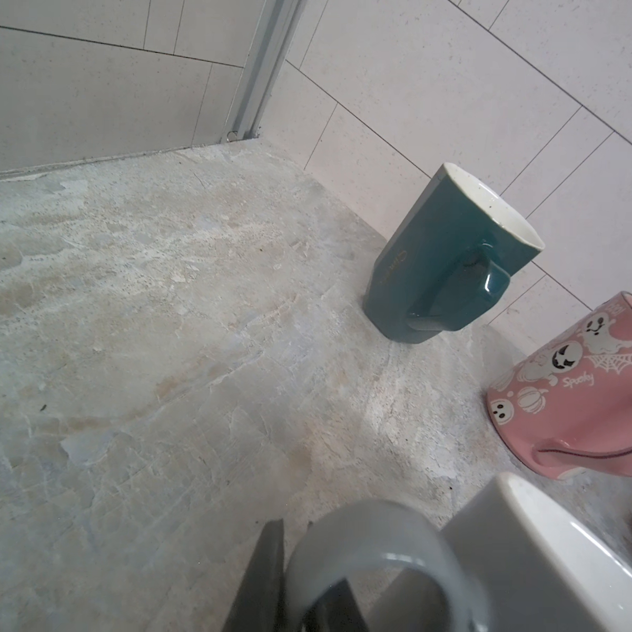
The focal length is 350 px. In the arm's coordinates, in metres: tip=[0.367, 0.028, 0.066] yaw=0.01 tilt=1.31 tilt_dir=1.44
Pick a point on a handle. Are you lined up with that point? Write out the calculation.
Handle: pixel (470, 288)
Where the gripper would land if lowered vertically: (211, 595)
Offset right in the picture ≈ 0.104 m
Offset up in the picture ≈ 0.133 m
Picture right, in the arm's axes = (cos(yaw), sin(yaw)) = (cos(0.01), sin(0.01)) = (1.000, 0.010)
Picture up, in the arm's axes = (-sin(yaw), cos(yaw)) = (-0.010, 1.000)
Move = offset right × picture right + offset up × picture up = 0.104 × (1.000, 0.010) + 0.133 × (-0.010, 1.000) = (0.103, 0.134) m
New position = tip + move = (0.367, 0.028) + (0.103, 0.134) = (0.470, 0.162) m
Length of the move = √(0.103² + 0.134²) = 0.169 m
Lined up (within 0.02 m)? 0.169 ≥ 0.02, so no
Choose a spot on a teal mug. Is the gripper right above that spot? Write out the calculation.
Teal mug: pixel (463, 242)
Where the gripper would land if lowered vertically: (211, 595)
Offset right in the picture ≈ 0.104 m
Offset up in the picture ≈ 0.165 m
Picture right, in the arm's axes = (cos(yaw), sin(yaw)) = (cos(0.01), sin(0.01)) = (1.000, 0.010)
Picture up, in the arm's axes = (-sin(yaw), cos(yaw)) = (-0.010, 1.000)
Move = offset right × picture right + offset up × picture up = 0.104 × (1.000, 0.010) + 0.165 × (-0.010, 1.000) = (0.102, 0.166) m
New position = tip + move = (0.367, 0.028) + (0.102, 0.166) = (0.469, 0.194) m
Length of the move = √(0.102² + 0.166²) = 0.195 m
Lined up (within 0.02 m)? 0.195 ≥ 0.02, so no
